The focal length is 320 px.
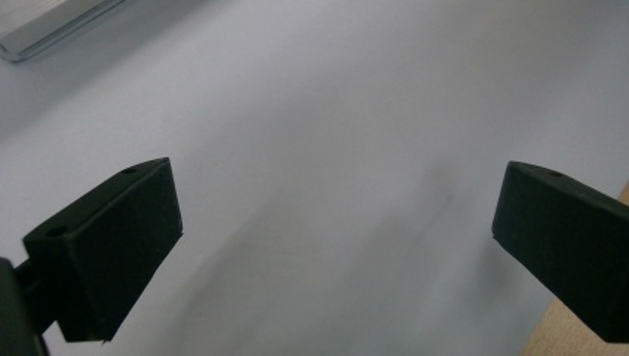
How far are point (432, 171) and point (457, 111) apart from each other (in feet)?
0.107

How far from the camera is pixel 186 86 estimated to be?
15.5 centimetres

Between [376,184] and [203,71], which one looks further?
[203,71]

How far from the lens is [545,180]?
7.4 centimetres

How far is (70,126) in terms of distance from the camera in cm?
14.9

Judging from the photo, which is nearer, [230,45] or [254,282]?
[254,282]

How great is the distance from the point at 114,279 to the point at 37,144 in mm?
123

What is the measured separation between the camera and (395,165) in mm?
131

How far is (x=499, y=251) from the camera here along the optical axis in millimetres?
114

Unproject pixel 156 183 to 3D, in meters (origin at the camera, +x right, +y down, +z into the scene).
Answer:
(-0.040, 0.001, 0.081)

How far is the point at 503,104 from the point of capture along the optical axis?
0.463 ft

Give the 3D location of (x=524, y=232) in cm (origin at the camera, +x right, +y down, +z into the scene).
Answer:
(5.2, 1.3, 7.9)

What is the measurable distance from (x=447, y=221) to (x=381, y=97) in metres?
0.062

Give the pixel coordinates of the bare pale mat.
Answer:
(310, 149)

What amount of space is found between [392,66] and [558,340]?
12.4 centimetres

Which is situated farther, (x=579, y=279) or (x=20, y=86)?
(x=20, y=86)

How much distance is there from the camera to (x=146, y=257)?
0.246ft

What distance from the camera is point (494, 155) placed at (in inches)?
5.14
